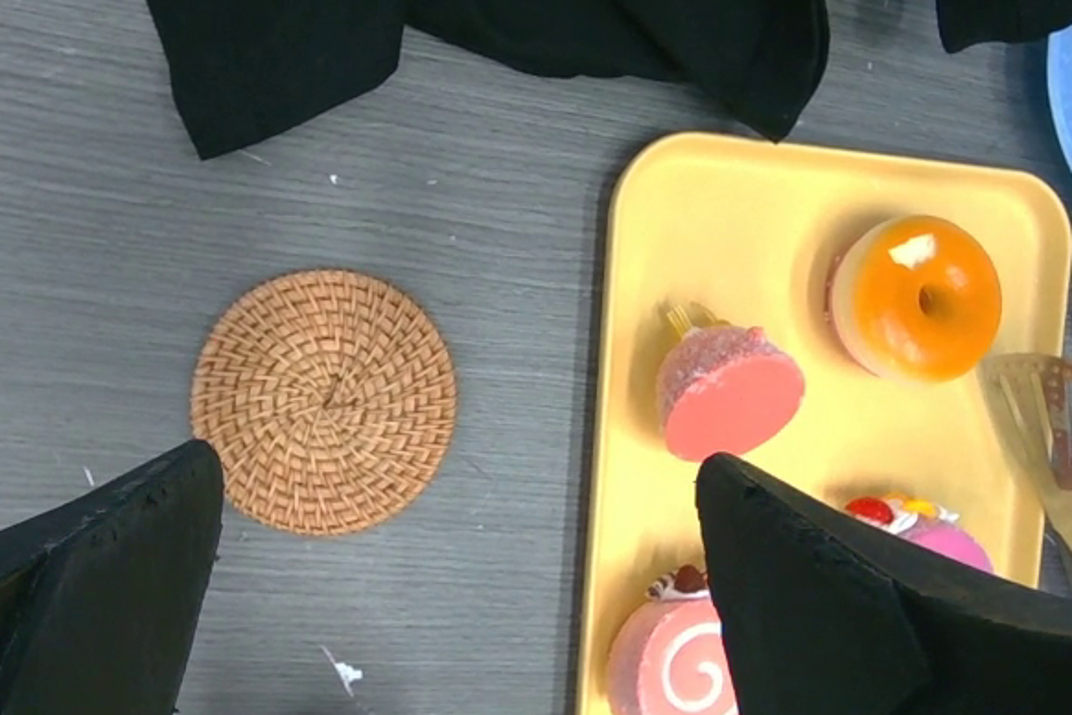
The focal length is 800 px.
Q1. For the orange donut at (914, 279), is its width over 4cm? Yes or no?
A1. Yes

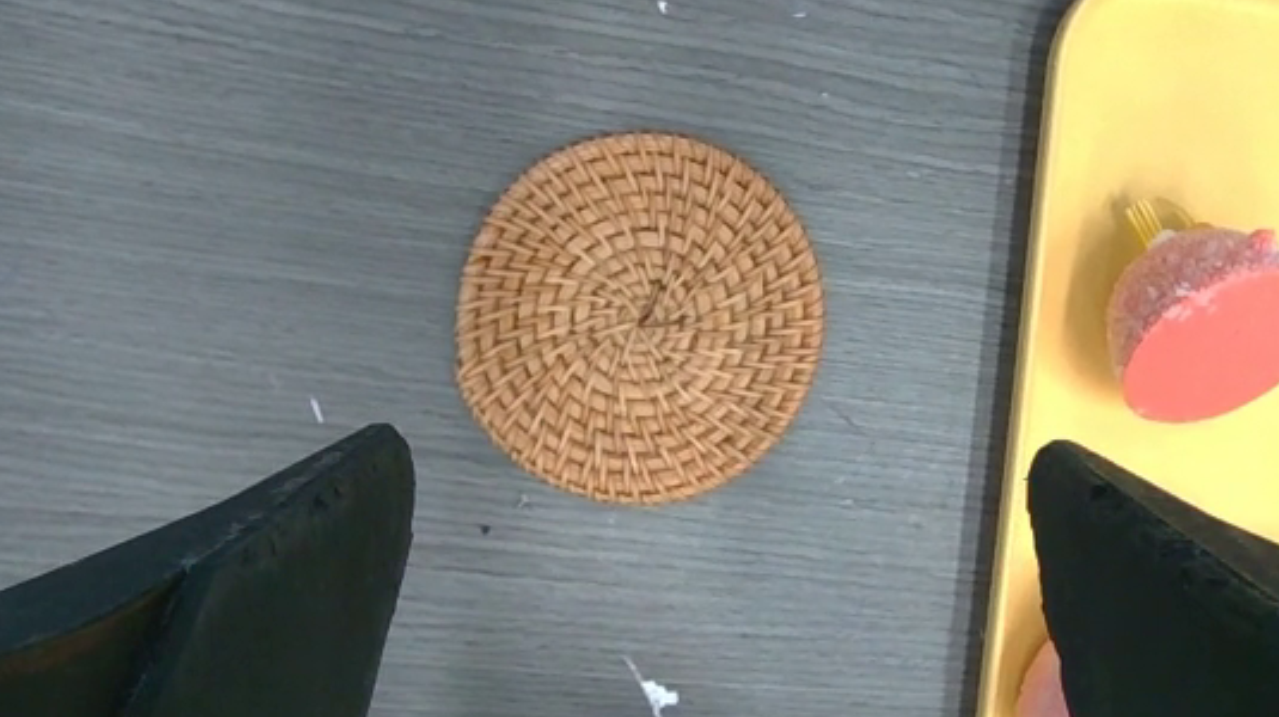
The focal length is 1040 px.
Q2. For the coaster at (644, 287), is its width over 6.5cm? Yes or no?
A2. Yes

